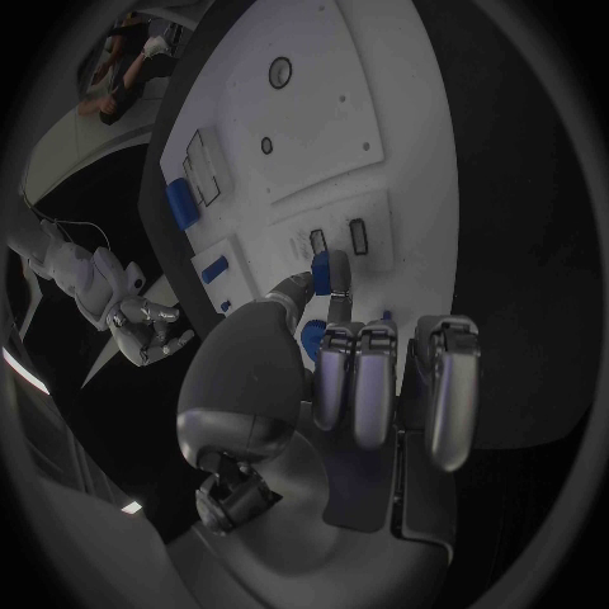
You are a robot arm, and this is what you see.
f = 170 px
The z-distance from the camera to point <284, 255> is 0.172 m.
The depth of point <287, 261> is 0.175 m.
Point <261, 292> lies at roughly 0.236 m from the camera.
Point <381, 163> has a depth from the camera of 0.097 m.
The estimated depth of point <174, 275> from the camera is 0.414 m.
